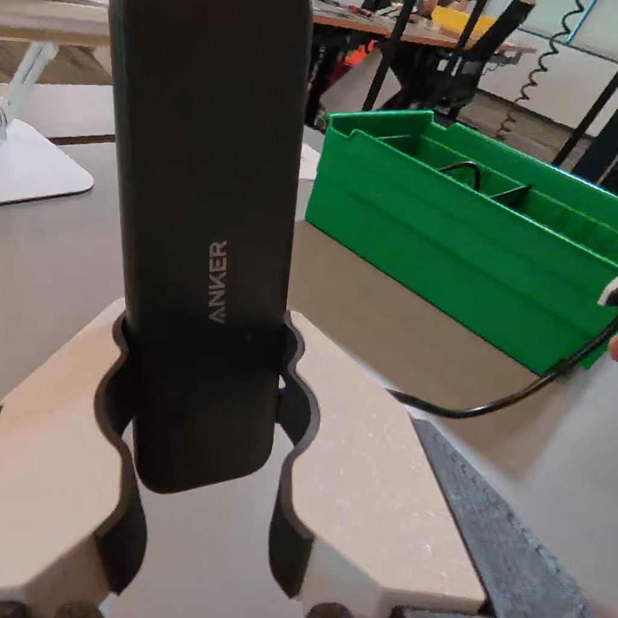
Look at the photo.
What depth would a depth sensor at the camera report for the black USB hub near <207, 179>? Use a full sentence. In camera coordinates, the black USB hub near <207, 179> has a depth of 10.1 centimeters.
What's the camera depth reading for the surface at <355, 309>? Answer in a sentence. The camera's distance to the surface at <355, 309> comes out to 42.3 centimeters.
closest to cam between the green bin near <480, 229> and the surface at <522, 550>? Use a full sentence. In this photo, of the green bin near <480, 229> and the surface at <522, 550>, the one closer to the camera is the surface at <522, 550>.
Tell me how far into the scene the surface at <228, 508> sits, measured from the camera. Use a full sentence. Relative to the camera, the surface at <228, 508> sits at a depth of 22.8 centimeters.
